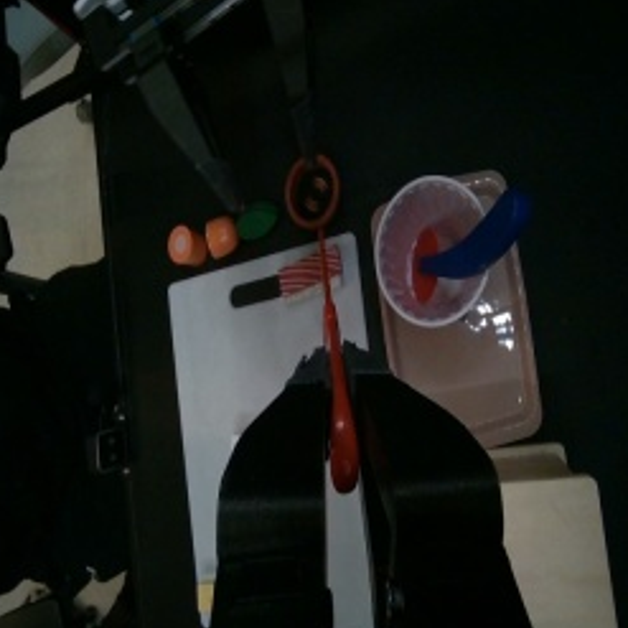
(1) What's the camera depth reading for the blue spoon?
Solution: 32.1 cm
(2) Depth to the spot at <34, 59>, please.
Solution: 97.3 cm
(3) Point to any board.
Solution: <245, 375>
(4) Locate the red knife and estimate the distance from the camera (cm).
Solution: I can't answer that: there isn't a red knife in the photo.
